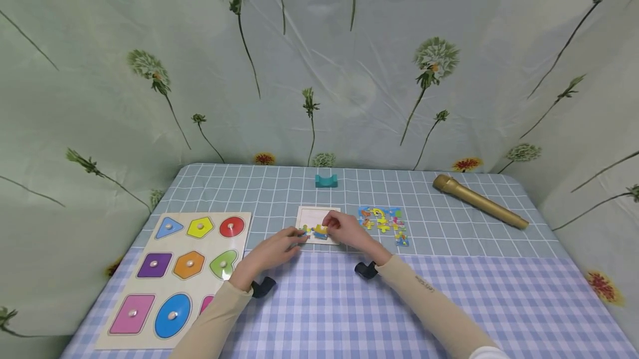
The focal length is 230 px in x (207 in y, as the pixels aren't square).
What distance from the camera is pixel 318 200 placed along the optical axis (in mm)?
632

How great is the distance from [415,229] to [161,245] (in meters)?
0.598

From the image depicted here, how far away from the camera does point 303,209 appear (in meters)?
0.613

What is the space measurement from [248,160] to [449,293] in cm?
66.2

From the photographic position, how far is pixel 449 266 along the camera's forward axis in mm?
515

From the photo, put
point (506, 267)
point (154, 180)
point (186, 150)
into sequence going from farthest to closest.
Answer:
1. point (186, 150)
2. point (154, 180)
3. point (506, 267)

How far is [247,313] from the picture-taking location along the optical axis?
449 millimetres

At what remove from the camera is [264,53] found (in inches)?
18.87

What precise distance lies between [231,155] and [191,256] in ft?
1.165

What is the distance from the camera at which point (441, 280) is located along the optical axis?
494mm

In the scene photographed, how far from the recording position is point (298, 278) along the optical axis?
0.497m

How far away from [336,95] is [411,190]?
354 millimetres

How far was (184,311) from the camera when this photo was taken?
0.444 m

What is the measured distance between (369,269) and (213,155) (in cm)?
59.3

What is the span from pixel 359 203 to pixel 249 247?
11.86 inches

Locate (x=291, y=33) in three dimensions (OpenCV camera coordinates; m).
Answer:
(-0.061, -0.308, 0.445)

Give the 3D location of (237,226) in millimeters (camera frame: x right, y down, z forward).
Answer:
(-208, 127, 569)

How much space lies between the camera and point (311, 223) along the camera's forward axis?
1.911ft

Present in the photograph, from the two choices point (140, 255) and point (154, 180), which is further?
point (154, 180)

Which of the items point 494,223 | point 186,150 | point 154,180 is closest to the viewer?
point 494,223

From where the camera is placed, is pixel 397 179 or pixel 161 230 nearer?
pixel 161 230

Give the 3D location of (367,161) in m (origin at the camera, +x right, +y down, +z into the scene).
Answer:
(0.138, -0.062, 0.722)

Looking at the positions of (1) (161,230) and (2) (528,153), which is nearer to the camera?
(1) (161,230)
